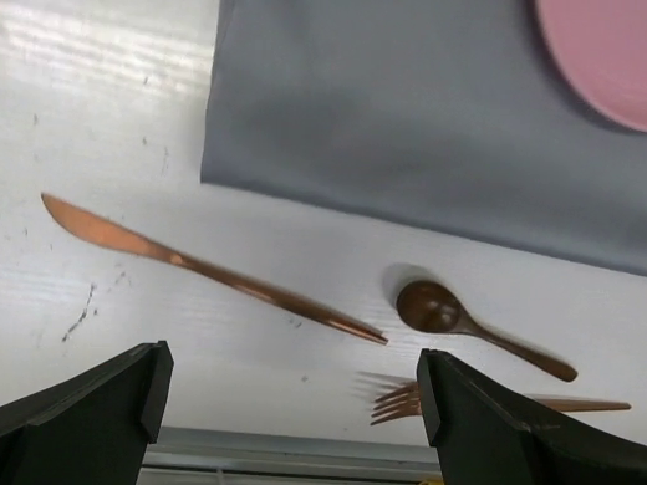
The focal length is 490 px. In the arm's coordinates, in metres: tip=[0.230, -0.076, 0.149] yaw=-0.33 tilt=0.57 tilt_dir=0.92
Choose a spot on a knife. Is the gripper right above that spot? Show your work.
Knife: pixel (212, 267)
Where the gripper would land: (253, 249)
Offset right in the picture ≈ -0.024 m
Offset up in the picture ≈ -0.009 m
Picture right, in the arm's axes = (cos(yaw), sin(yaw)) = (cos(-0.33), sin(-0.33)) = (0.946, -0.324)
Picture up, in the arm's axes = (-sin(yaw), cos(yaw)) = (0.324, 0.946)
Move = offset right * picture right + offset up * picture up = -0.024 * (0.946, -0.324) + (-0.009) * (0.324, 0.946) = (-0.026, -0.001) m
Target = tip + move = (0.230, -0.076) + (-0.026, -0.001) = (0.204, -0.077) m
Length of the move = sqrt((-0.026)^2 + (-0.001)^2) = 0.026 m
Lined up (within 0.02 m)? 0.026 >= 0.02, so no
